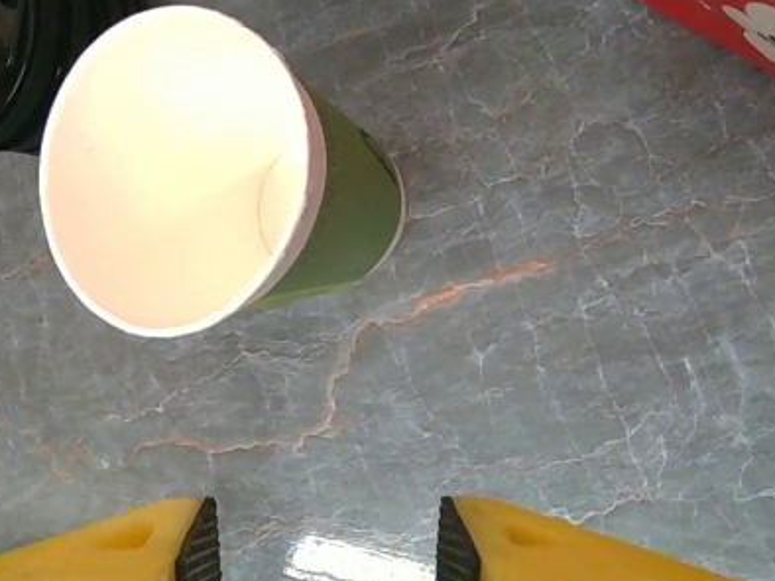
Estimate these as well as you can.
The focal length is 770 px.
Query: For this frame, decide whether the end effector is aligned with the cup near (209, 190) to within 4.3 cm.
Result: no
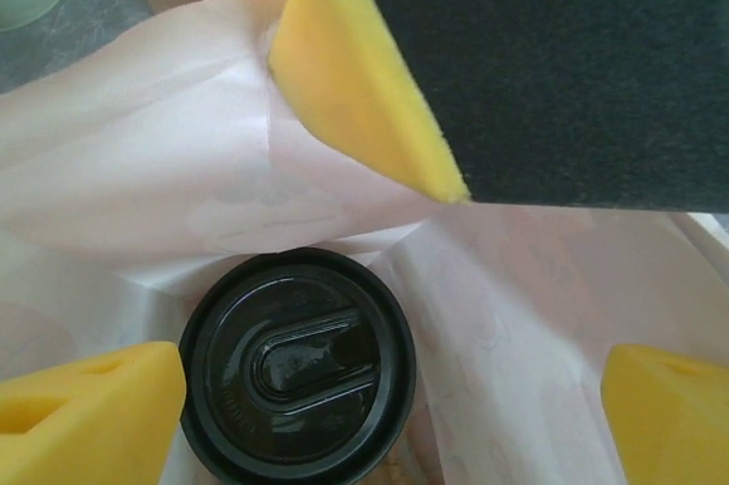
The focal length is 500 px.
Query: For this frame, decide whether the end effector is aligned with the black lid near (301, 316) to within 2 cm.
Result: no
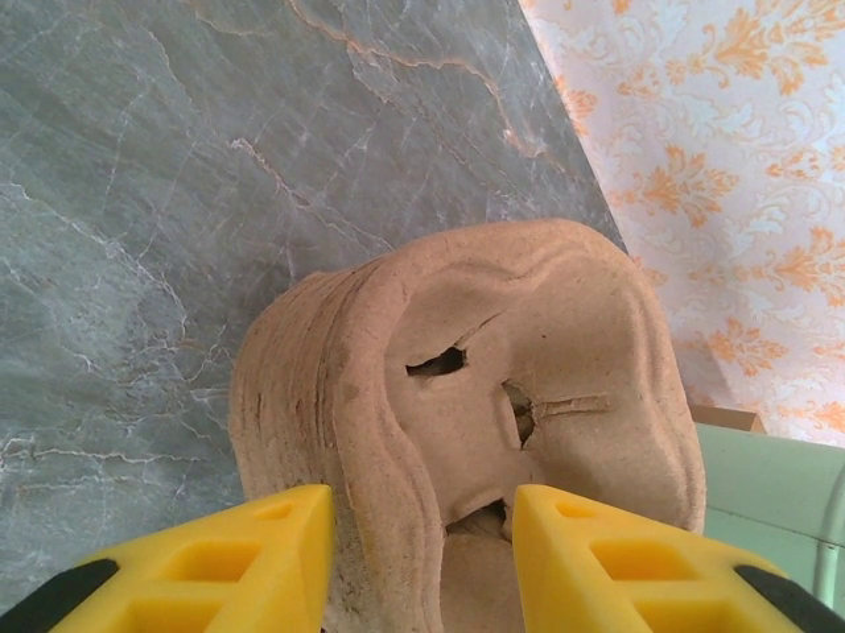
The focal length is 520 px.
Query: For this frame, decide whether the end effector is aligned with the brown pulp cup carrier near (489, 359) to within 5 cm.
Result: yes
